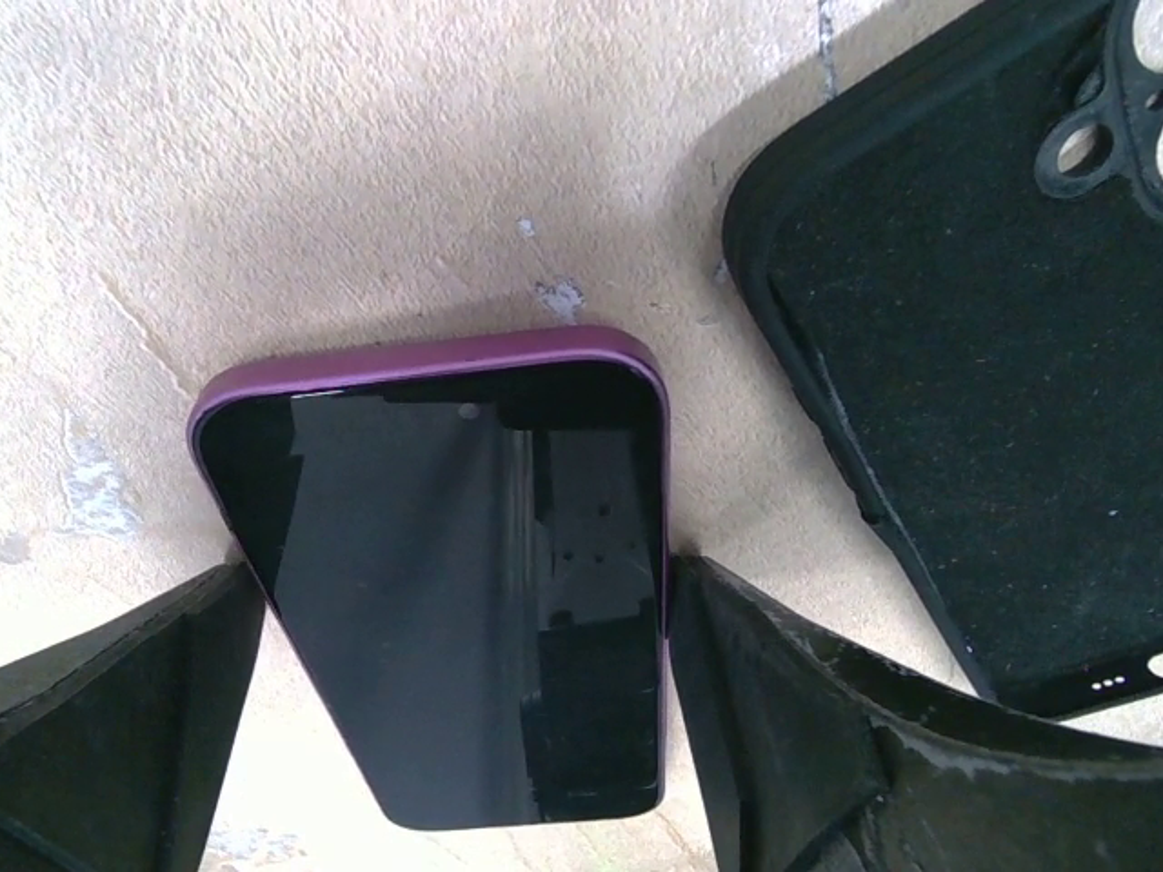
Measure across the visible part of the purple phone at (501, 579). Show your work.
Physical span: about 7.0 cm
Edges: (267, 597), (664, 568)
Apparent span = sqrt((664 - 267)^2 + (597 - 568)^2) = 398 px
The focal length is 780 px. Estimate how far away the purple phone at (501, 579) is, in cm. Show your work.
Distance = focal length * physical span / apparent span = 780 * 7.0 / 398 = 13.7 cm
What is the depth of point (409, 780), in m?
0.18
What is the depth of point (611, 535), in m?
0.13
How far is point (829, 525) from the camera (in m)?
0.14
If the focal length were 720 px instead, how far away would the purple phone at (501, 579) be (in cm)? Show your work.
Distance = focal length * physical span / apparent span = 720 * 7.0 / 398 = 12.7 cm
